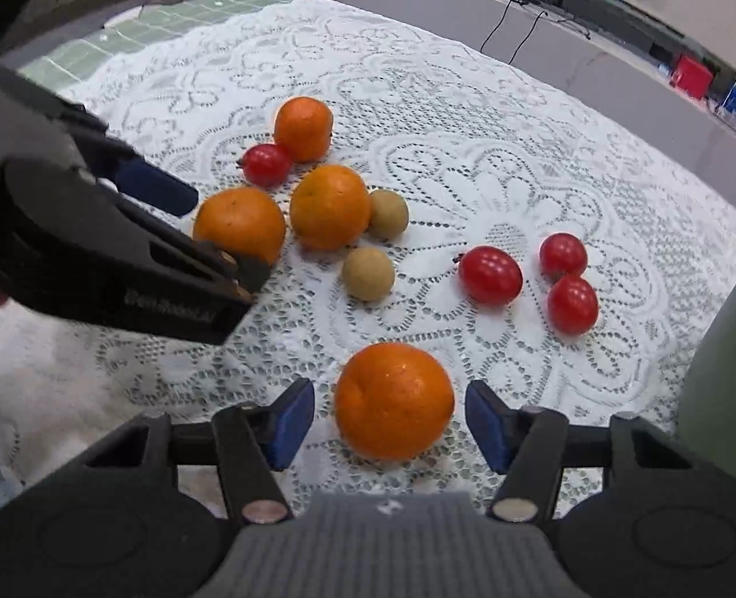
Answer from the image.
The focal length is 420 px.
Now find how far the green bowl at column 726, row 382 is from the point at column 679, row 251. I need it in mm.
203 mm
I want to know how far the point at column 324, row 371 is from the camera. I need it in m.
0.191 m
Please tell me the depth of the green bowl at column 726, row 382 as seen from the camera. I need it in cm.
13.7 cm
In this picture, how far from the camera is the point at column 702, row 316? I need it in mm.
248 mm
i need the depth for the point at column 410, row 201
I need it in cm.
26.7 cm
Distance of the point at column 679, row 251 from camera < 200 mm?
no
